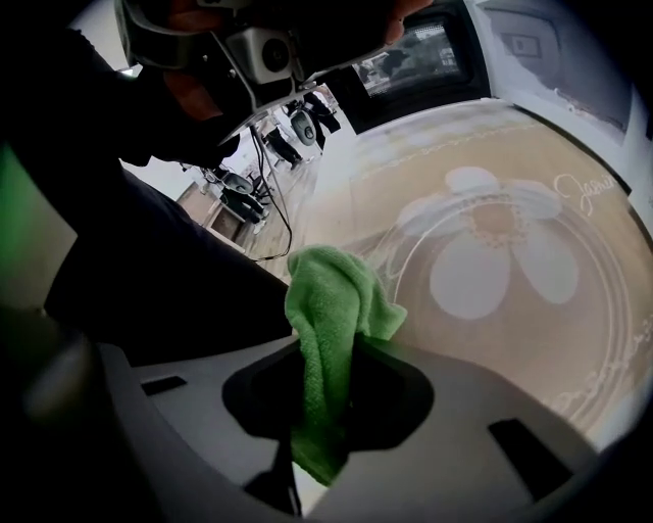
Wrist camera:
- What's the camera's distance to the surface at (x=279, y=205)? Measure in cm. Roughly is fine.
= 247
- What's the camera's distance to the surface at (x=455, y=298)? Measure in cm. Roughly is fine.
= 9
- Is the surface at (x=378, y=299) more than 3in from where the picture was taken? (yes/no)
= Yes.
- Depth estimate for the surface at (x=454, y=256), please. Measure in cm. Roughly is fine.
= 11
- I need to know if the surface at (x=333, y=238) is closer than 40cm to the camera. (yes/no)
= Yes.
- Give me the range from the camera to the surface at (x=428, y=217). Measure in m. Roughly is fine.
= 0.14
